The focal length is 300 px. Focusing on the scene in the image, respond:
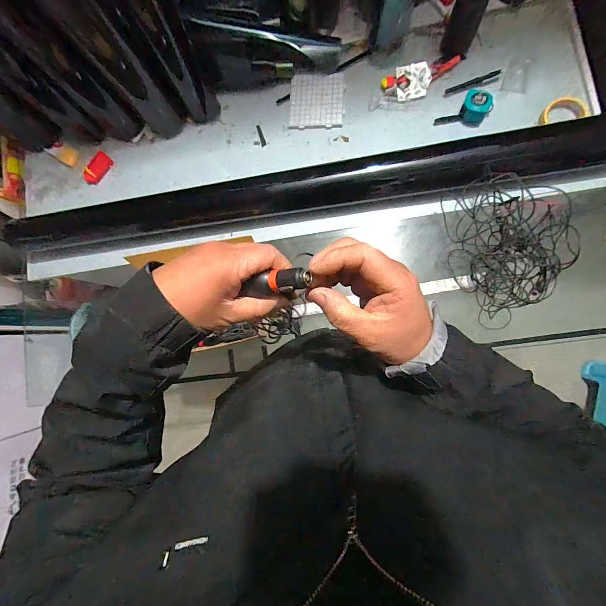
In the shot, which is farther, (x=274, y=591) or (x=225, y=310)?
(x=225, y=310)

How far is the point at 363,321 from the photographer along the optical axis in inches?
9.96

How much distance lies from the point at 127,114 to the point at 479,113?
0.93 metres

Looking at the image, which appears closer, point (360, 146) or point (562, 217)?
point (562, 217)

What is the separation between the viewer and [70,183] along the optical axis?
0.92 meters

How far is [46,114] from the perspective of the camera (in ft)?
2.77

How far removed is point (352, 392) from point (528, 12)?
104.8cm

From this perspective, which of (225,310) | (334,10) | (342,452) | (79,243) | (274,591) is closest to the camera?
(274,591)

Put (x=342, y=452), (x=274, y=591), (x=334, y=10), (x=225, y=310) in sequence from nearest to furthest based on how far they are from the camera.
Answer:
1. (x=274, y=591)
2. (x=342, y=452)
3. (x=225, y=310)
4. (x=334, y=10)

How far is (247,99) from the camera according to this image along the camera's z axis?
0.84m

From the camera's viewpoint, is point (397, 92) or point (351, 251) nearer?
point (351, 251)

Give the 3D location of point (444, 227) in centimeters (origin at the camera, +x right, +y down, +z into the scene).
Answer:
(34.9, -18.6, 75.0)

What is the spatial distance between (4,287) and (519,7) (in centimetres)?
219.9

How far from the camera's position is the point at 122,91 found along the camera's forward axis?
79.3 centimetres

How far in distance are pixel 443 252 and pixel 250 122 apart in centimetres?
63.7

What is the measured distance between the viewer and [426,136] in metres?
0.79

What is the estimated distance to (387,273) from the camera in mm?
241

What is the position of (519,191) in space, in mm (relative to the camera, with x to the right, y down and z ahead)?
(459, -237, 643)

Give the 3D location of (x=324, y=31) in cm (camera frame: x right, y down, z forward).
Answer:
(5.6, -71.2, 79.5)

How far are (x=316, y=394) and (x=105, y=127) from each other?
3.321 ft

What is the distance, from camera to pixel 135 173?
897 millimetres

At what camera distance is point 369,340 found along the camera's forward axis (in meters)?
0.26

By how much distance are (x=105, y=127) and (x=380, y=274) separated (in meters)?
1.02
